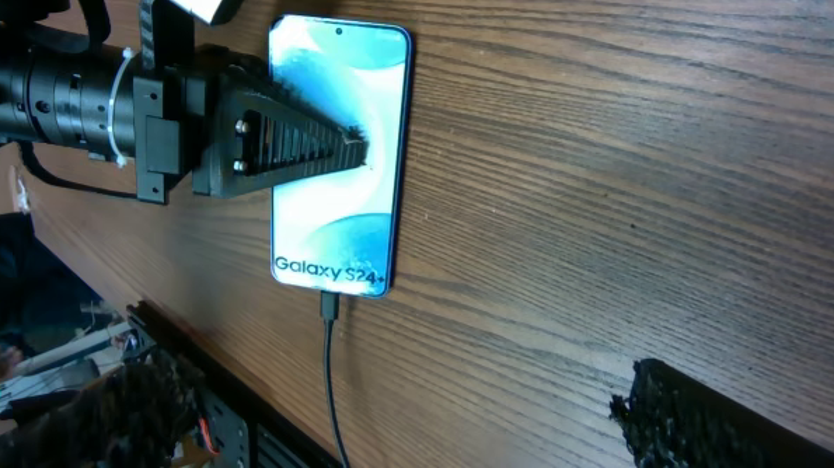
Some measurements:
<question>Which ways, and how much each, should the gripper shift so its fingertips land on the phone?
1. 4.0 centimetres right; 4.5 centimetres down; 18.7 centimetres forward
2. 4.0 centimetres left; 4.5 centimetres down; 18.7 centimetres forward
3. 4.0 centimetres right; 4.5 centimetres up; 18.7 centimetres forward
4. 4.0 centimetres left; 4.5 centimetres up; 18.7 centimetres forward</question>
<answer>4</answer>
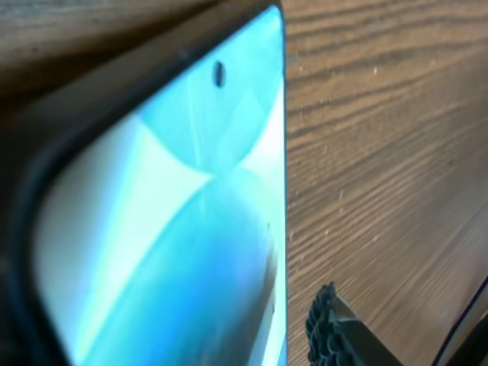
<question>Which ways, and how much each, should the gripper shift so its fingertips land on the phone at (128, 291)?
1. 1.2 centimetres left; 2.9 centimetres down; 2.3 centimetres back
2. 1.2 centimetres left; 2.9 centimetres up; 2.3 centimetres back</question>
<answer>2</answer>
